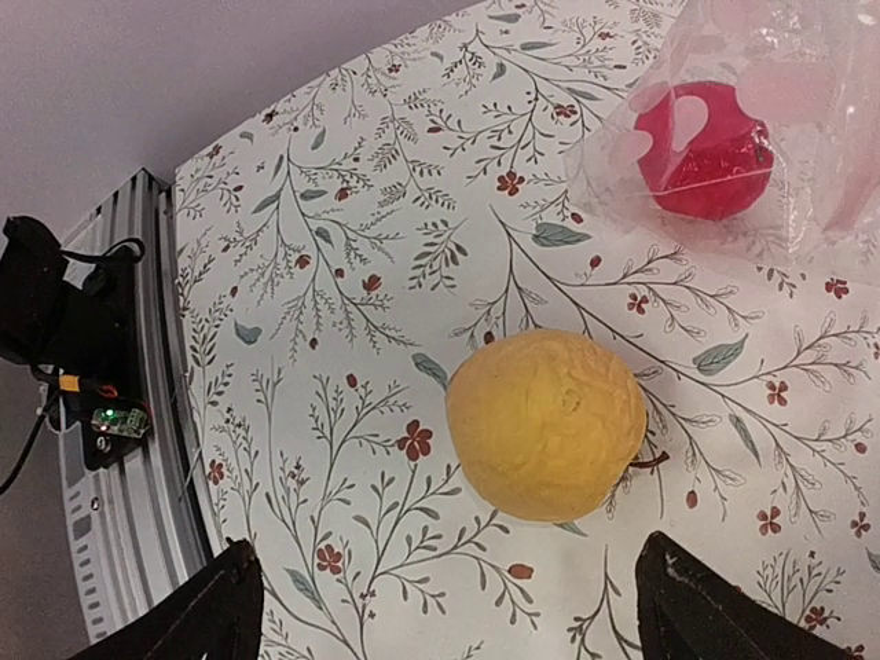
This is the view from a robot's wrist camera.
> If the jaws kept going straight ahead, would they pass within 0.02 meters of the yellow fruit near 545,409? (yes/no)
no
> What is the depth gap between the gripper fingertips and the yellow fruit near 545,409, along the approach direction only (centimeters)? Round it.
6 centimeters
